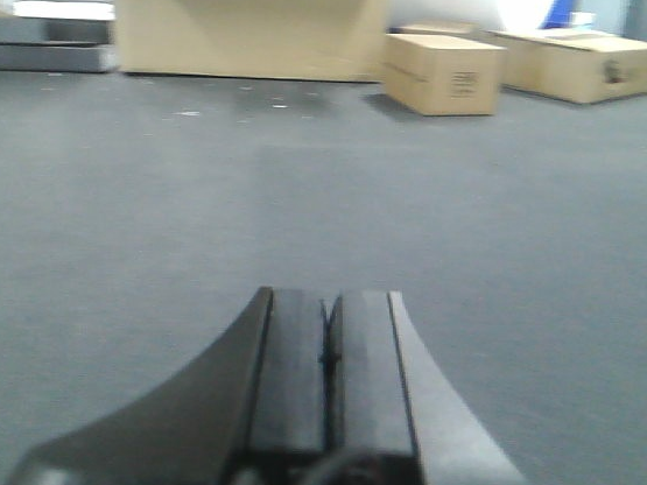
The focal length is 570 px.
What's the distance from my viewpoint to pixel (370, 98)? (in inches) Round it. I'd estimate 34 in.
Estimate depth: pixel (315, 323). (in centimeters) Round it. I'd estimate 11 cm.
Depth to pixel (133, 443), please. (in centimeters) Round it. Maybe 7 cm.
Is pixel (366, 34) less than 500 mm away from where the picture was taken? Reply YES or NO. NO.
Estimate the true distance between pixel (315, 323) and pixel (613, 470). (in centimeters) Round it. Just about 22 cm.
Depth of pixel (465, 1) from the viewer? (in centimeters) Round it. Depth: 106 cm.
